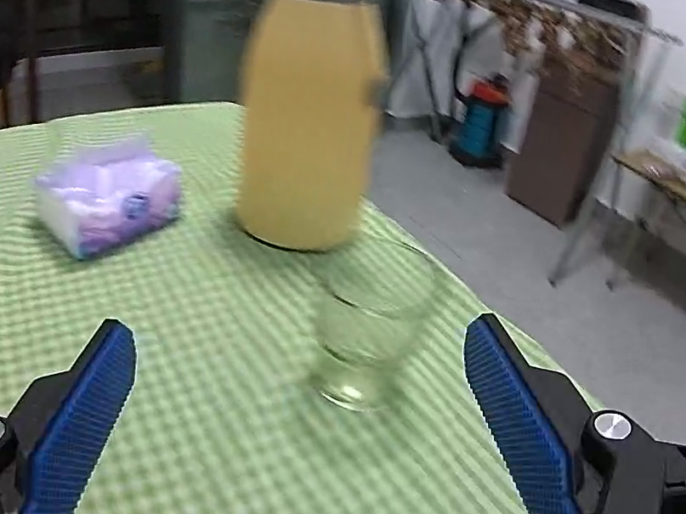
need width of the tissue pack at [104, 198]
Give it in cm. Approximately 10.0 cm.
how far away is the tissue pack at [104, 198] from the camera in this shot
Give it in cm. Approximately 46.5 cm.
